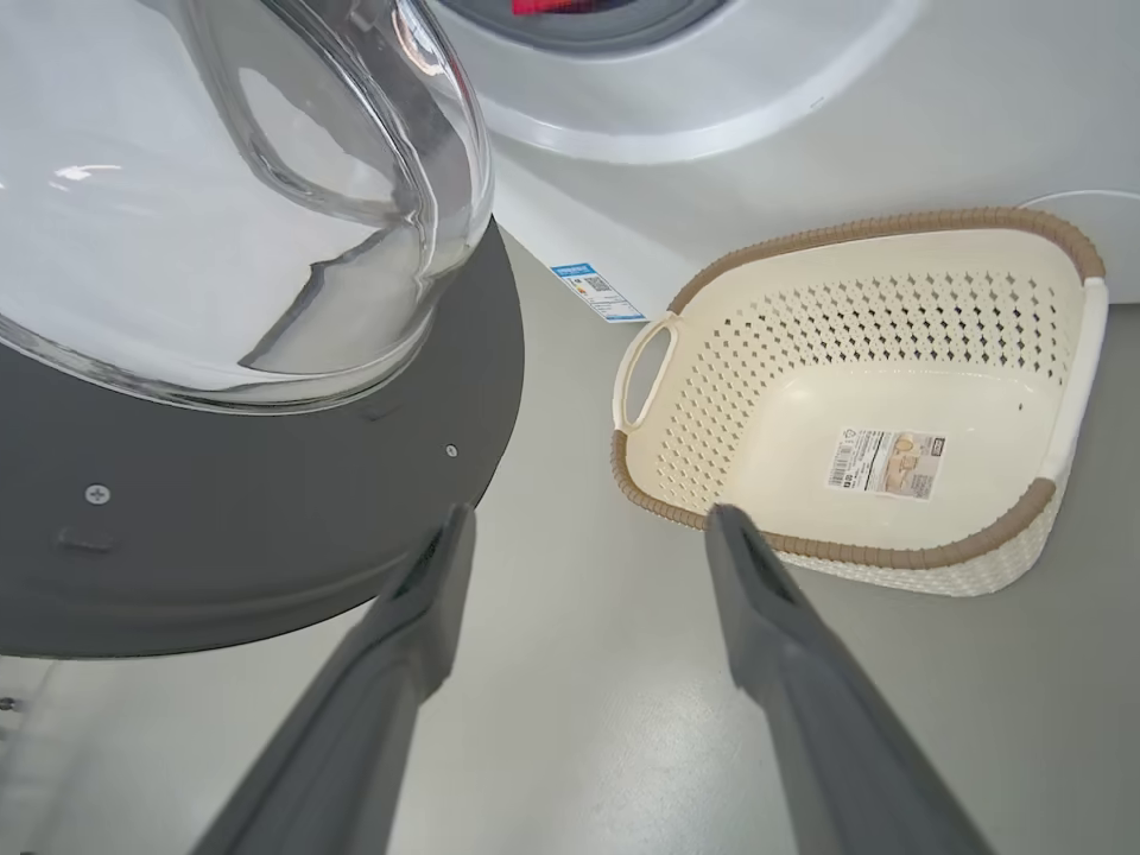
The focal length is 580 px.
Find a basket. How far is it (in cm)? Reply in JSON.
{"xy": [863, 405], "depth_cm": 50.4}
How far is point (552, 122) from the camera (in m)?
0.475
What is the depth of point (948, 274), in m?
0.396
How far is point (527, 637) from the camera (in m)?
0.655
